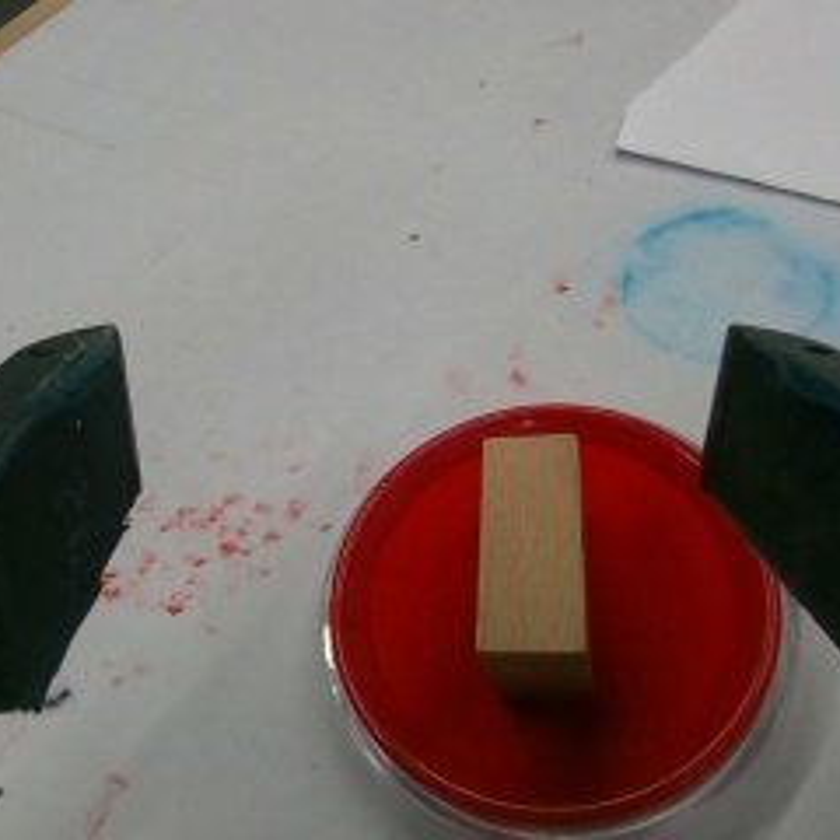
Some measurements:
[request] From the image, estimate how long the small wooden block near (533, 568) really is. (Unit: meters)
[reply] 0.040 m
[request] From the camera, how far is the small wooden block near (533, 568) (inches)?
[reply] 4.3 in
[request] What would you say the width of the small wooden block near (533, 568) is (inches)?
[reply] 0.6 in
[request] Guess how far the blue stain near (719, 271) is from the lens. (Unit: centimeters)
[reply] 17.9 cm
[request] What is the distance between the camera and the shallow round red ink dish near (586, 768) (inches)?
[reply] 4.5 in
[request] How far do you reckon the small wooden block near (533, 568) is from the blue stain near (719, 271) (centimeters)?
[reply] 10.7 cm
